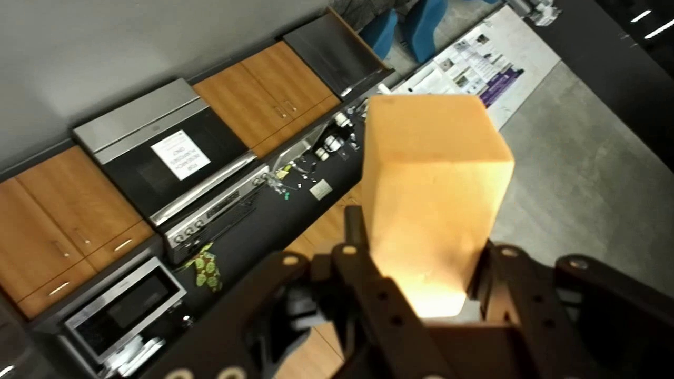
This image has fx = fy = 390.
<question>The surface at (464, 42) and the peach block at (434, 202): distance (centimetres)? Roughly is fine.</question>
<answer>Roughly 527 cm.</answer>
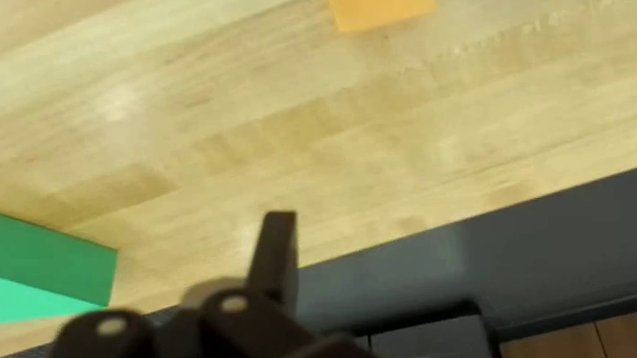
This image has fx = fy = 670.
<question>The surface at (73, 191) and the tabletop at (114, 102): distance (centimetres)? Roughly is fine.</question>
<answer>Roughly 7 cm.</answer>
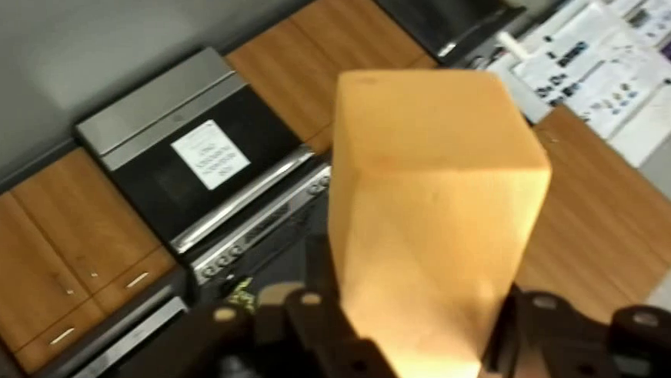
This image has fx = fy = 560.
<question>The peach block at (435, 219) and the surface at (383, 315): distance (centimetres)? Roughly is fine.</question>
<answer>Roughly 3 cm.</answer>
